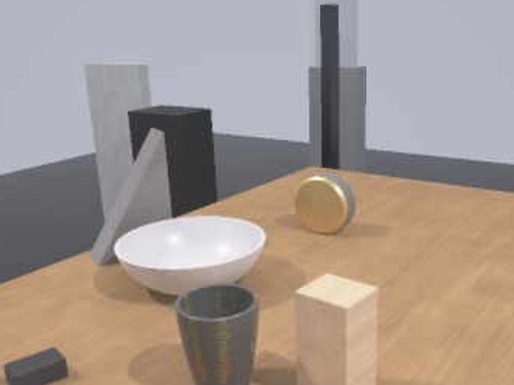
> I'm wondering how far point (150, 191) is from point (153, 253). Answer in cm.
around 9 cm
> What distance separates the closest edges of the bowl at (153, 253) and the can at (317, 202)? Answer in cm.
around 12 cm
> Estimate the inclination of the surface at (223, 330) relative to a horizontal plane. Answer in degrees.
around 86°
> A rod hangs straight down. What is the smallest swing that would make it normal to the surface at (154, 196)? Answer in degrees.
around 90°
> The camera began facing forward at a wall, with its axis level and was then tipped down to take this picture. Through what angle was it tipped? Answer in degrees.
around 16°
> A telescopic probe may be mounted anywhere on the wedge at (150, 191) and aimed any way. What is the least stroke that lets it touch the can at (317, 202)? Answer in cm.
around 18 cm
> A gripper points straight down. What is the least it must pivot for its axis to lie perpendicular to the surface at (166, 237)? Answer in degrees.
around 59°
